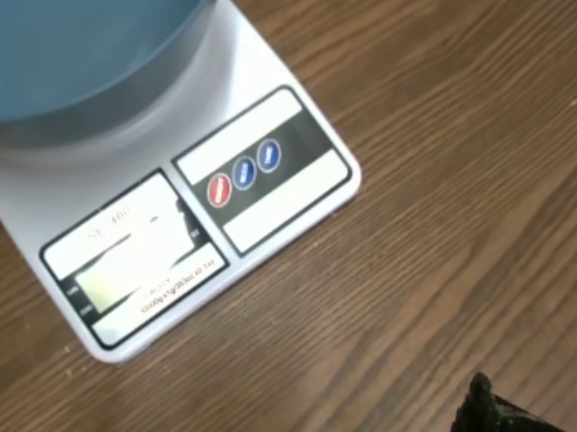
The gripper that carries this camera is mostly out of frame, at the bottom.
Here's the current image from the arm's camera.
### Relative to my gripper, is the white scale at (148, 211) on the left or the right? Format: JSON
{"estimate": "left"}

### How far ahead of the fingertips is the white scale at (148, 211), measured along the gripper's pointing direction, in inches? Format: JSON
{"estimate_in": 5.5}

